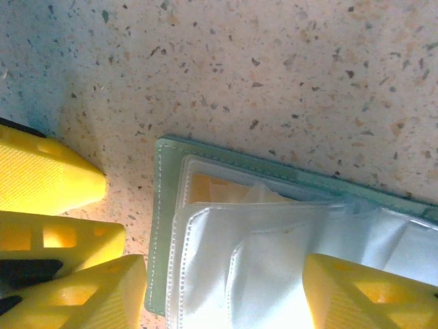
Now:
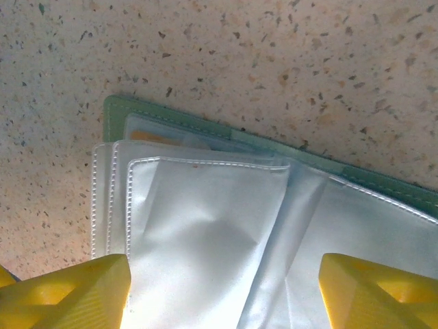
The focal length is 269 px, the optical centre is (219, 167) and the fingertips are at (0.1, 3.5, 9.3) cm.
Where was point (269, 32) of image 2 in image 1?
[391, 75]
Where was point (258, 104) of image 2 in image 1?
[361, 150]
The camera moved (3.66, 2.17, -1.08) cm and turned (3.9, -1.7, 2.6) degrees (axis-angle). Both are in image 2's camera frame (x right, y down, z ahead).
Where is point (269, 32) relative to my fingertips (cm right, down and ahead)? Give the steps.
Same point in image 1: (391, 75)
Lens distortion: small
With the camera's turn undone = (391, 75) rotated by (-3.9, 1.7, -2.6) degrees = (395, 86)
Parallax in x = 395 - 269 = 126 px
Pixels from centre = 395 - 219 = 176 px
Depth = (focal length * move right - pixels from centre * move ahead) / parallax = (269 * 3.66 - 176 * (-1.08)) / 126 = (984.54 - (-190.08)) / 126 = 1174.62 / 126 = 9.3 cm
Right of the camera = (x - centre x) * depth / focal length = (269 - 219) * 9.3 / 269 = 1.7 cm
Down from the camera = (y - centre y) * depth / focal length = (32 - 167) * 9.3 / 269 = -4.7 cm
Offset = (right, down, depth) - fingertips = (1.7, -4.7, 9.3) - (0.1, 3.5, 9.3) = (1.6, -8.2, 0.0) cm
Is that point where the fingertips would close? no
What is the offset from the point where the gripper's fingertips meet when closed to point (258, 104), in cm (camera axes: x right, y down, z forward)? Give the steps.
Same point in image 1: (361, 150)
Lens distortion: small
With the camera's turn undone = (361, 150) rotated by (-3.9, 1.7, -2.6) degrees = (370, 162)
Parallax in x = 370 - 258 = 112 px
Pixels from centre = 370 - 219 = 151 px
Depth = (focal length * move right - pixels from centre * move ahead) / parallax = (269 * 3.66 - 151 * (-1.08)) / 112 = (984.54 - (-163.08)) / 112 = 1147.62 / 112 = 10.2 cm
Right of the camera = (x - centre x) * depth / focal length = (258 - 219) * 10.2 / 269 = 1.5 cm
Down from the camera = (y - centre y) * depth / focal length = (104 - 167) * 10.2 / 269 = -2.4 cm
Offset = (right, down, depth) - fingertips = (1.5, -2.4, 10.2) - (0.1, 3.5, 9.3) = (1.4, -5.9, 0.9) cm
Is that point where the fingertips would close? no
